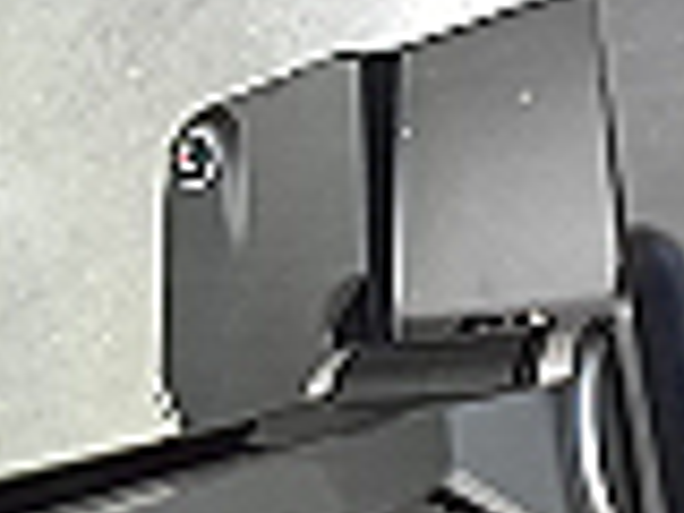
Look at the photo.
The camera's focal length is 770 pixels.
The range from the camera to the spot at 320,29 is 962 millimeters.
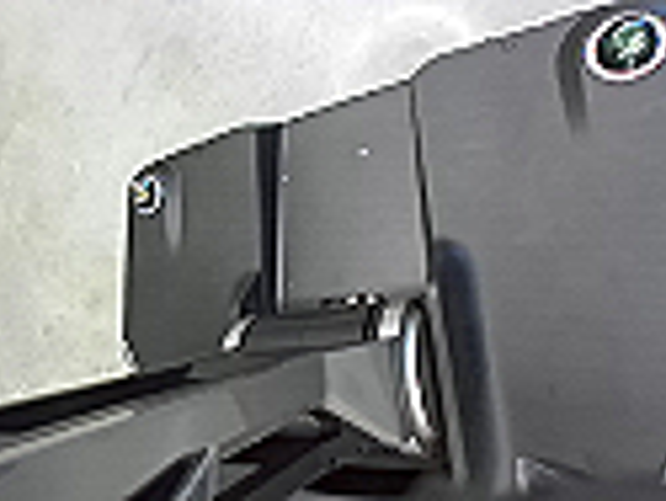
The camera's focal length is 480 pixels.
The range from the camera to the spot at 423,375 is 375 millimeters.
